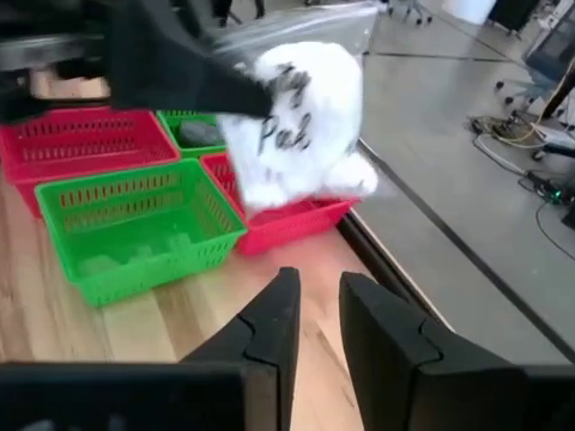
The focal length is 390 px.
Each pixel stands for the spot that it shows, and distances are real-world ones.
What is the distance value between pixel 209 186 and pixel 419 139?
2.628m

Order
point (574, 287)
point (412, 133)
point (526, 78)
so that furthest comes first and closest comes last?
point (526, 78) → point (412, 133) → point (574, 287)

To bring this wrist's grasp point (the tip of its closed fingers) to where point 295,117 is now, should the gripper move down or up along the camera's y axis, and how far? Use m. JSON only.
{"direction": "up", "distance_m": 0.068}

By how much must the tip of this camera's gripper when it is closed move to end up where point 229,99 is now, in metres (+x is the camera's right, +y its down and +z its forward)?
(-0.039, -0.078, 0.087)

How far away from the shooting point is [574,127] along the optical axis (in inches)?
129.11

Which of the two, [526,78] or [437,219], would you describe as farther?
[526,78]

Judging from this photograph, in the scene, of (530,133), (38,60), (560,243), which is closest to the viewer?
(38,60)

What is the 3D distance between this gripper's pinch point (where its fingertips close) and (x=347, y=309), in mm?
17

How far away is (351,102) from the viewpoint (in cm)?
18.3

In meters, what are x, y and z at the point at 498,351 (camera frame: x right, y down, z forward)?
(0.838, 0.540, 1.539)

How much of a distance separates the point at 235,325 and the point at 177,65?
0.154m

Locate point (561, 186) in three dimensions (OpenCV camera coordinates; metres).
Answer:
(1.846, -0.198, 2.627)

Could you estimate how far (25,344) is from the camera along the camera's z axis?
11.30 inches

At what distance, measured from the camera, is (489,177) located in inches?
102.47

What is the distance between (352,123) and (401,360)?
0.460ft

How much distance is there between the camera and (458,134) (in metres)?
2.998

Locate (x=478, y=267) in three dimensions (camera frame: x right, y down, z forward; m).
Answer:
(0.926, 0.253, 1.889)

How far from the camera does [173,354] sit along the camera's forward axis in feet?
1.023

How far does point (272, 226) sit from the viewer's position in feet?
1.226

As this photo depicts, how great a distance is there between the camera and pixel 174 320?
1.095ft

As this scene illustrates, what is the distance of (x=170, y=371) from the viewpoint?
0.035 m

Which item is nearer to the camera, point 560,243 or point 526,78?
point 560,243

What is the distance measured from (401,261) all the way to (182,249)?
1.590m

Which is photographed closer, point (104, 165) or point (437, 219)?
point (104, 165)

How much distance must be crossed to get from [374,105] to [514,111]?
1.470m

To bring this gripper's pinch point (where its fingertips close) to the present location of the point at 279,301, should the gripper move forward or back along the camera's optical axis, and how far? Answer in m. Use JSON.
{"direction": "back", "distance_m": 0.027}

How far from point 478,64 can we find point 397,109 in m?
2.285
